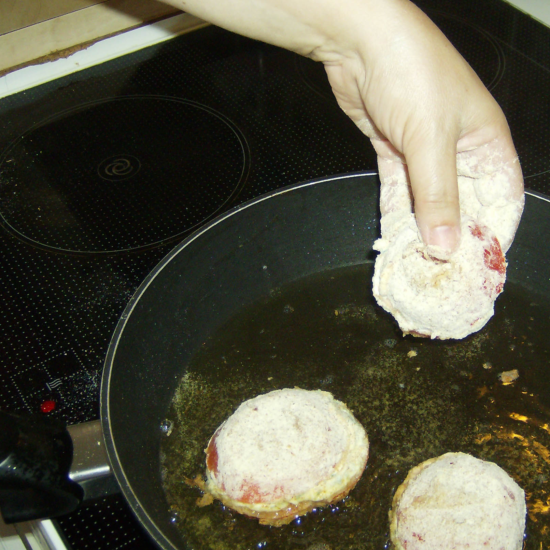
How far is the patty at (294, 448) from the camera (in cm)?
45.4
